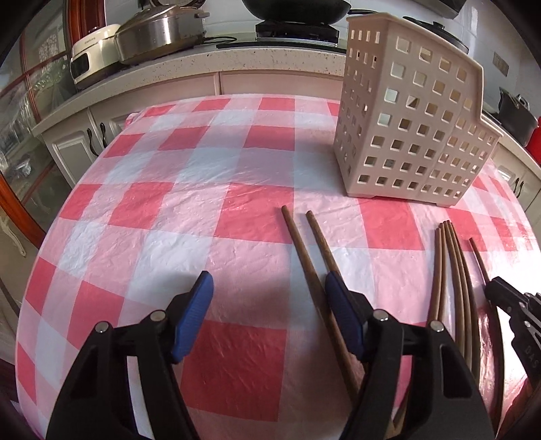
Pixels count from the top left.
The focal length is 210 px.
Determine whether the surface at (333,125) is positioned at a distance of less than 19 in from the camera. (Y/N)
Y.
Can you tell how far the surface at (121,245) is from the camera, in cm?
14 cm or so.
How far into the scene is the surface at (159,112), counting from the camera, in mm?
305 mm, roughly.
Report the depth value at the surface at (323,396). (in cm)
8 cm.
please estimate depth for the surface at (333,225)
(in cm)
About 15 cm from the camera.
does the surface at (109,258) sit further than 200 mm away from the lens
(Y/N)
N.
